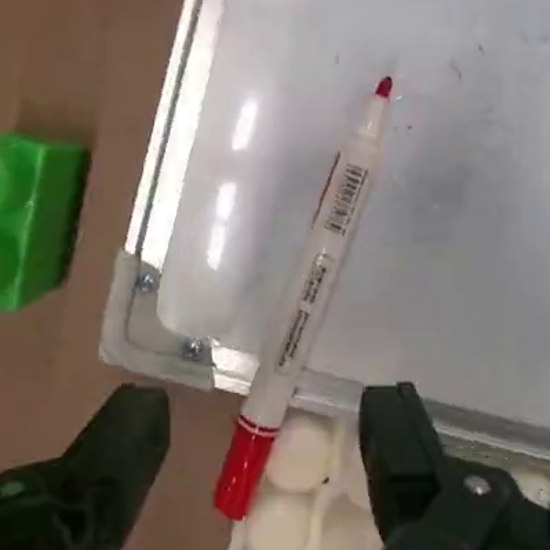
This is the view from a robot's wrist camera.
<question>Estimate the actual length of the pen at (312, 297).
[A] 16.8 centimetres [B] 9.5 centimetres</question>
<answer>[A]</answer>
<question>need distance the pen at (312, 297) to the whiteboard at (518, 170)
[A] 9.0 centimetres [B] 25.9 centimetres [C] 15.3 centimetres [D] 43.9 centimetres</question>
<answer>[A]</answer>
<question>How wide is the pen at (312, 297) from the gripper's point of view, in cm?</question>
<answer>1.5 centimetres</answer>
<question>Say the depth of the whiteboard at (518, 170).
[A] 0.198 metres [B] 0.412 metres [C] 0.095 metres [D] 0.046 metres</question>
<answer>[A]</answer>
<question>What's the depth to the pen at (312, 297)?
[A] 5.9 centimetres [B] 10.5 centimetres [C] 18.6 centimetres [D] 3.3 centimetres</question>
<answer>[C]</answer>
